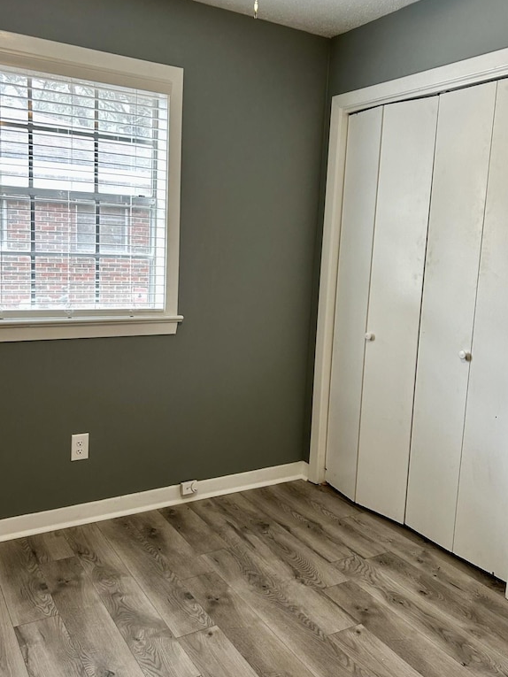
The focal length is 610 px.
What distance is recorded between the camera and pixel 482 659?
2.04m

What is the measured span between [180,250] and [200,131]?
0.57 meters

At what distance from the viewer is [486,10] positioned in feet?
7.83

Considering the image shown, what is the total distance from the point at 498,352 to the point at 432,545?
0.97 meters

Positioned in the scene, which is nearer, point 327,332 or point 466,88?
point 466,88

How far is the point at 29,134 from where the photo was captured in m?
2.52

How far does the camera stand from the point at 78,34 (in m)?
2.54

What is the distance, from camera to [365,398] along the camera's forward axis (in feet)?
10.2

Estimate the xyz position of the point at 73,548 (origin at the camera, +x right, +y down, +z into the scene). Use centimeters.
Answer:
(-77, 90, 264)

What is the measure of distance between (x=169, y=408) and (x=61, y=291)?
0.78m

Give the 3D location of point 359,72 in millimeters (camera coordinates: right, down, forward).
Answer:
(528, -1329, 3006)

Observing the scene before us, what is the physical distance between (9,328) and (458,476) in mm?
2017

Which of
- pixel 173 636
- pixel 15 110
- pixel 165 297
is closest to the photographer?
pixel 173 636

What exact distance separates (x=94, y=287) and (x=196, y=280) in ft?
1.63

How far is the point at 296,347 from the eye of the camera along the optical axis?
11.1 ft

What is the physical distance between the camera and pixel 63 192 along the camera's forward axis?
2.62m

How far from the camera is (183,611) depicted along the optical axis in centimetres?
224

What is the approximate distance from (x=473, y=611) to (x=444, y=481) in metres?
0.57

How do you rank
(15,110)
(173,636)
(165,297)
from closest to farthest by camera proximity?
(173,636) < (15,110) < (165,297)

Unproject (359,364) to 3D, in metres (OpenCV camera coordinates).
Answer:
(0.54, 0.13, 3.13)

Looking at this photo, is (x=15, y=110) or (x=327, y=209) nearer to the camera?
(x=15, y=110)

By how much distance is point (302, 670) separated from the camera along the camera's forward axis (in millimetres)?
1968
